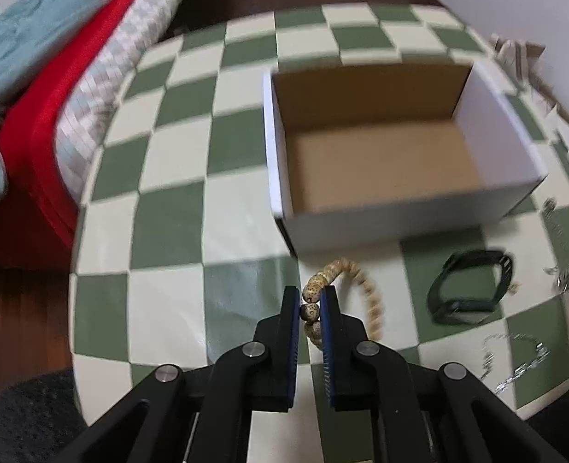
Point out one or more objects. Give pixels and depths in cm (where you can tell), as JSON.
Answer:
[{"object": "open white cardboard box", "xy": [402, 225], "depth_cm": 17.4}, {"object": "wooden bead bracelet", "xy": [367, 287]}]

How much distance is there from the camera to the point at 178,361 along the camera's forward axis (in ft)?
0.63

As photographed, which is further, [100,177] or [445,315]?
[100,177]

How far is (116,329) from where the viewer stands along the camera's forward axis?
0.681ft

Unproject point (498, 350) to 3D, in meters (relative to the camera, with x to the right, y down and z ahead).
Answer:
(0.159, 0.094, 0.155)

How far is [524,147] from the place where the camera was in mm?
138

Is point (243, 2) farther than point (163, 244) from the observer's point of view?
Yes

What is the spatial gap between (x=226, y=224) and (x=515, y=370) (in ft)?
0.87

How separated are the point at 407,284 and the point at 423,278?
0.046 feet

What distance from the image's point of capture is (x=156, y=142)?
0.913 feet

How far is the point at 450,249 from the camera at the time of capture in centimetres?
19.1

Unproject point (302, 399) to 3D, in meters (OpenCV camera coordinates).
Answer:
(0.010, 0.115, 0.170)

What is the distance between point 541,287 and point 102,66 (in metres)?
0.68

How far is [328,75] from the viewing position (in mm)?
193

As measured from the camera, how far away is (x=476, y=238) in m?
0.19

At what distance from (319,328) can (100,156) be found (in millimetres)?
327

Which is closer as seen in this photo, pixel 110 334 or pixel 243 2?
pixel 110 334

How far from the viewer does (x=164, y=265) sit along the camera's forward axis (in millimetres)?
223
